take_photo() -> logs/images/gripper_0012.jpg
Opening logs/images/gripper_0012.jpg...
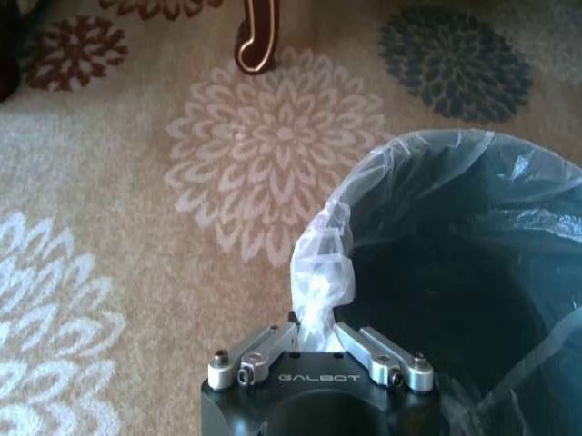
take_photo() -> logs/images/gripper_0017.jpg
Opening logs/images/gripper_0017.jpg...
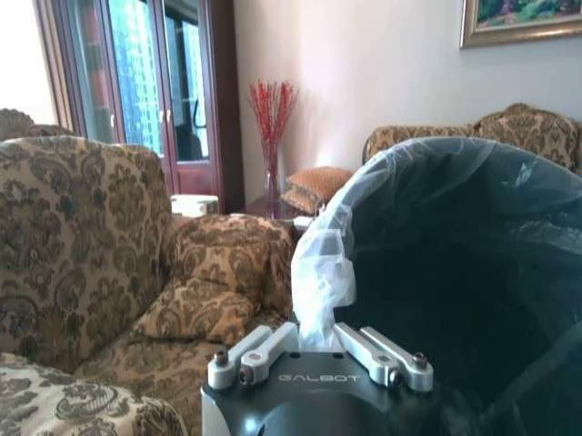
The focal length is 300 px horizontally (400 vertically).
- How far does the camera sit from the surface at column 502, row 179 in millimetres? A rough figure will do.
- 225 mm.
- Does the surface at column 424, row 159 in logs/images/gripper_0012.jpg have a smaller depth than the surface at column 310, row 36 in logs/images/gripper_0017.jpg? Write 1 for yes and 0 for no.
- 1
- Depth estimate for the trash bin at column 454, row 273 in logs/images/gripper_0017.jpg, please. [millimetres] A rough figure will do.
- 263 mm.
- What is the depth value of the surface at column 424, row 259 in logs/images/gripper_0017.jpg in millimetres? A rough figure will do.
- 263 mm.
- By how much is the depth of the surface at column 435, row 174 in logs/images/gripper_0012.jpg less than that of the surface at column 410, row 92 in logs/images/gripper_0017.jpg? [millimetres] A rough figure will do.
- 2099 mm.
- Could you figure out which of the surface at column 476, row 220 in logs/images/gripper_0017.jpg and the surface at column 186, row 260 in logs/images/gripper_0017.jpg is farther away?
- The surface at column 186, row 260 in logs/images/gripper_0017.jpg.
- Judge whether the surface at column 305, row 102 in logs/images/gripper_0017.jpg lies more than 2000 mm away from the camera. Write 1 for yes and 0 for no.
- 1
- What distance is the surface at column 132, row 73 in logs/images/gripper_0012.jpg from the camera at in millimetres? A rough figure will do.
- 666 mm.
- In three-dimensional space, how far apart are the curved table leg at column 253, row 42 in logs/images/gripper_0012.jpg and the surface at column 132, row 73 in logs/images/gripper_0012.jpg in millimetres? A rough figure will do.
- 285 mm.
